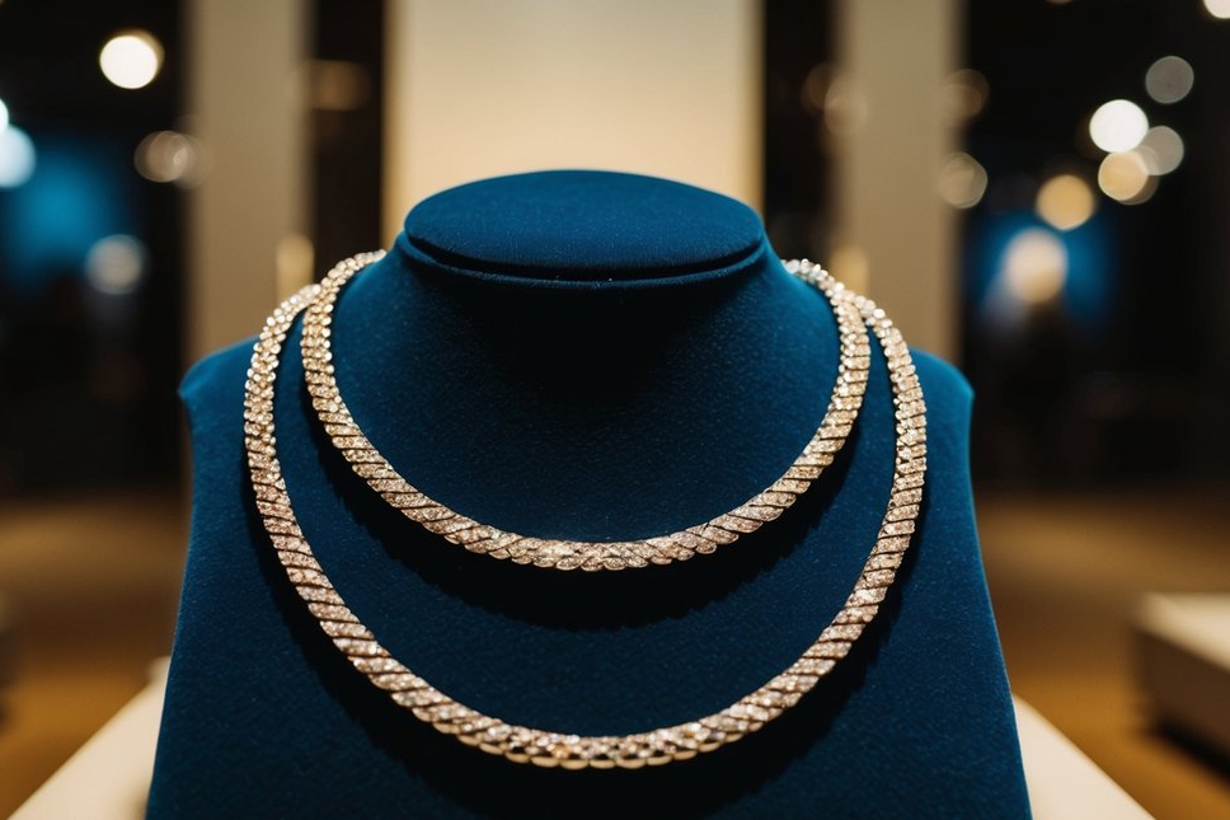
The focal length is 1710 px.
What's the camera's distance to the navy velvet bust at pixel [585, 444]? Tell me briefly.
Somewhere near 42.3 cm.

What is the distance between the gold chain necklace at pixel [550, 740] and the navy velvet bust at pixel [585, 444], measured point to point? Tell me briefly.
Straight line: 7.7 cm.

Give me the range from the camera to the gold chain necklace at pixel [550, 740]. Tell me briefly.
About 38.7 cm from the camera.

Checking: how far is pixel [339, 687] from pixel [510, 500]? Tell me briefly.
Just about 6.1 cm.

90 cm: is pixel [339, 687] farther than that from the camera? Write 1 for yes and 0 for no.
0

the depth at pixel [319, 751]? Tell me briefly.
Estimated at 38.9 cm.

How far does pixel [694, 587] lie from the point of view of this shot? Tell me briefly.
About 40.8 cm.

